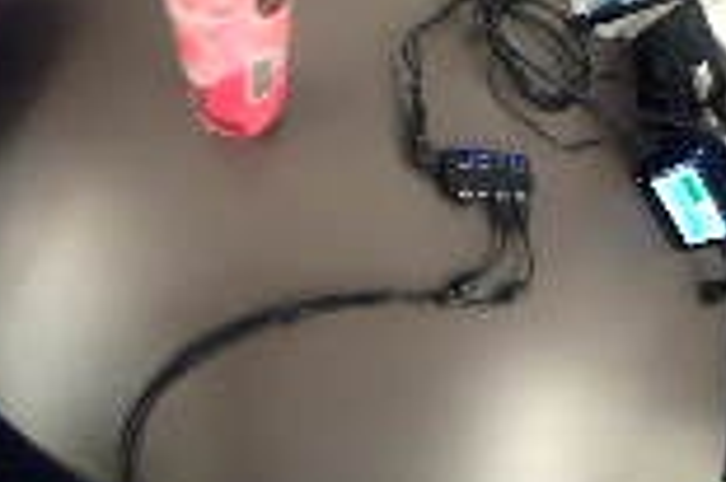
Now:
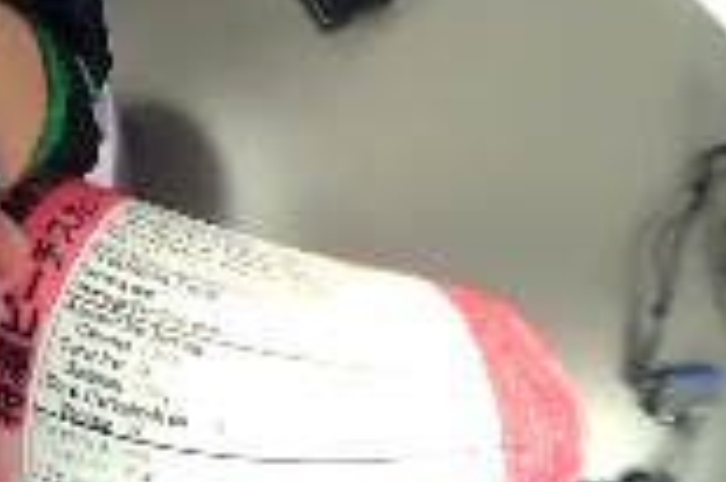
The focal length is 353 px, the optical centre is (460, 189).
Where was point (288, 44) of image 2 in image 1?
out of view
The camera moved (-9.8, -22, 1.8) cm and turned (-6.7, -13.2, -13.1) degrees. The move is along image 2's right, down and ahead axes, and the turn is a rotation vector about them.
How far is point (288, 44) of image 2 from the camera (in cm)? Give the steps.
Match in image 1: out of view, so can't triangulate
Depth by eye ≈ 23.0 cm
